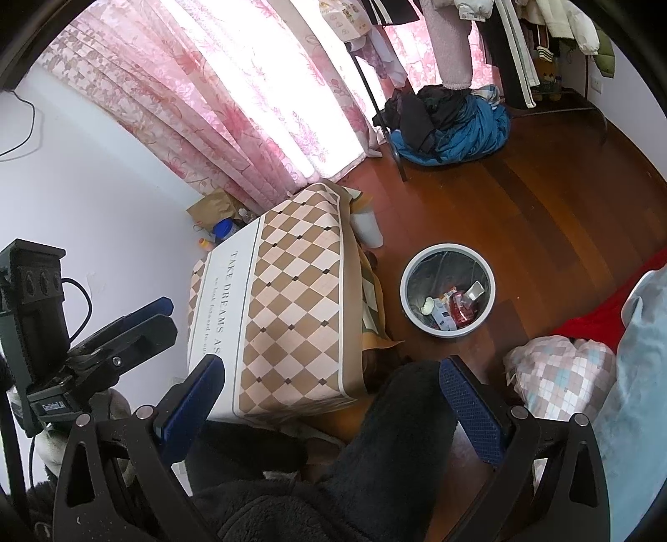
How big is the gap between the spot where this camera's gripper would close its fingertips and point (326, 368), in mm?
371

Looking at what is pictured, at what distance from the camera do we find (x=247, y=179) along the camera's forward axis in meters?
1.12

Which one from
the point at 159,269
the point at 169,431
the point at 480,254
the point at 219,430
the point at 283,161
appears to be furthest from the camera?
the point at 283,161

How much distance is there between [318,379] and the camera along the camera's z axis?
0.47m

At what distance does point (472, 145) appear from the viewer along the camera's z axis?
34.24 inches

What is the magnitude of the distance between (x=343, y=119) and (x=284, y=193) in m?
0.51

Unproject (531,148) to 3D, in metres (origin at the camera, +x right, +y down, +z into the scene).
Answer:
(0.987, -0.668, 0.849)

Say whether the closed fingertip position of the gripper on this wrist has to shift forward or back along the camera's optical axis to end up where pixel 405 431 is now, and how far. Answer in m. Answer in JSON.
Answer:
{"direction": "forward", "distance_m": 0.192}

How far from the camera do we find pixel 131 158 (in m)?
0.96

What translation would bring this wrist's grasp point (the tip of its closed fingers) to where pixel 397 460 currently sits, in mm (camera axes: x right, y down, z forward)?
(94, 217, 168)

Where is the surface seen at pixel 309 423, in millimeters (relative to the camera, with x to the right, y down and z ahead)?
(-84, 521, 857)

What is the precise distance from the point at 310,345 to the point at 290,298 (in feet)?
0.42

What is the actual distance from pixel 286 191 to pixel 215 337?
957 mm

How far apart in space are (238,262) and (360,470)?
2.084 ft

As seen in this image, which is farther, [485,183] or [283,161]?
[283,161]

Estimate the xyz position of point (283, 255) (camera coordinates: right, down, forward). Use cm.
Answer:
(-12.4, -7.2, 65.3)

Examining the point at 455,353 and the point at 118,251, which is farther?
the point at 118,251

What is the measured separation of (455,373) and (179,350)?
47.50 inches

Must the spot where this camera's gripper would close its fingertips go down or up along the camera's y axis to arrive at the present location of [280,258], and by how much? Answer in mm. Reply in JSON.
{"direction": "up", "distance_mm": 101}

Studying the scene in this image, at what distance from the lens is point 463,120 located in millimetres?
821

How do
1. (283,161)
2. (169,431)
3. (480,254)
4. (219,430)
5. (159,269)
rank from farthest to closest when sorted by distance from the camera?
(283,161) > (159,269) > (480,254) > (219,430) > (169,431)

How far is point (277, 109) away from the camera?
912 millimetres

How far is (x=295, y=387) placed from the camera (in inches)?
19.29

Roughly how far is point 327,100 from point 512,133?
973 millimetres

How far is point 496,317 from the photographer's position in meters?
0.72

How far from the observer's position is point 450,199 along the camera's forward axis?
38.33 inches

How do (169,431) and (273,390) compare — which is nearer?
(169,431)
